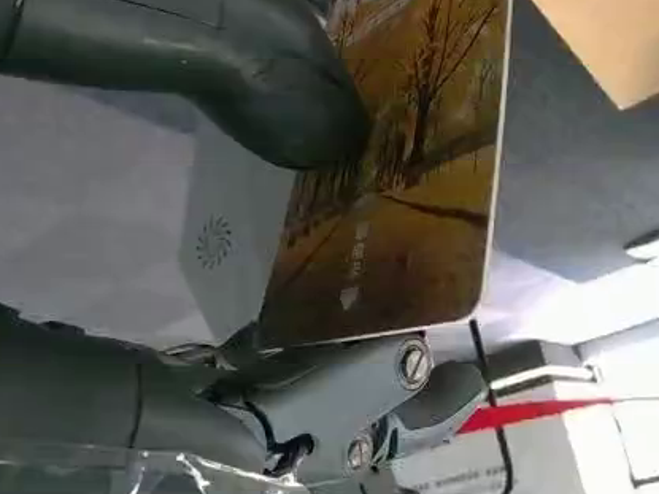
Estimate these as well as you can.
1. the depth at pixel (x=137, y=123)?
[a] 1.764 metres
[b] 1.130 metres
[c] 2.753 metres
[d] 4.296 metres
[a]
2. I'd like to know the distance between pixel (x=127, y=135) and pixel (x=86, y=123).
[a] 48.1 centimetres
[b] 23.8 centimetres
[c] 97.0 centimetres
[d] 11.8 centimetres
[d]
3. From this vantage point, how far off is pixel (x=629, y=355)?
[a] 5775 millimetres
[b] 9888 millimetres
[a]
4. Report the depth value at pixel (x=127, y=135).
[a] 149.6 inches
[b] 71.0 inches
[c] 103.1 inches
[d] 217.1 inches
[b]
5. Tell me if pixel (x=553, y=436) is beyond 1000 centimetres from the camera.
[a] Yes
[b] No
[b]
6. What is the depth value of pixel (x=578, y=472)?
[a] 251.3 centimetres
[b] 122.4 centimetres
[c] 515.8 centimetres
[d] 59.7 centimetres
[c]
